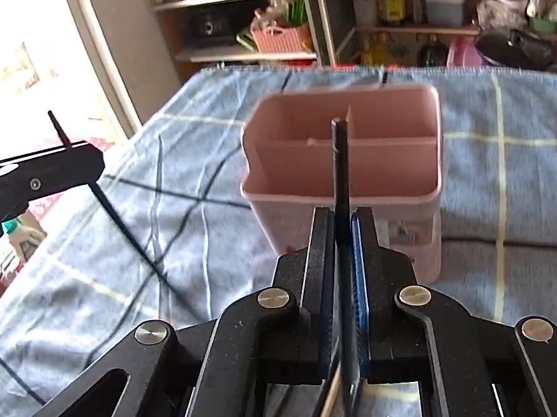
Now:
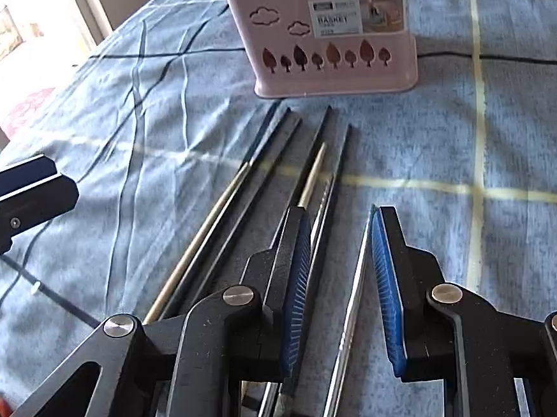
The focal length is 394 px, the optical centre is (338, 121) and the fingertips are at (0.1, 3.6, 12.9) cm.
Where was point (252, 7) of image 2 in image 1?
[275, 214]
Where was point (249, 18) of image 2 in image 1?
[273, 222]
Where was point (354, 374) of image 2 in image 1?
out of view
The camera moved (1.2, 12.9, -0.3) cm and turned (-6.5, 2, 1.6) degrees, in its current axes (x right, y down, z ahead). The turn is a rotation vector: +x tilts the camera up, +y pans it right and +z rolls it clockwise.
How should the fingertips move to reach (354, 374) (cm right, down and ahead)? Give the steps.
In image 1: out of view, so can't triangulate
Estimated depth: about 16.5 cm
Right of the camera: about 0.8 cm
Down from the camera: about 12.5 cm
Offset = (right, down, depth) - fingertips = (0.8, 12.5, 16.5) - (0.1, 3.6, 12.9) = (0.7, 8.9, 3.6) cm
Would the fingertips close on that exact spot? no
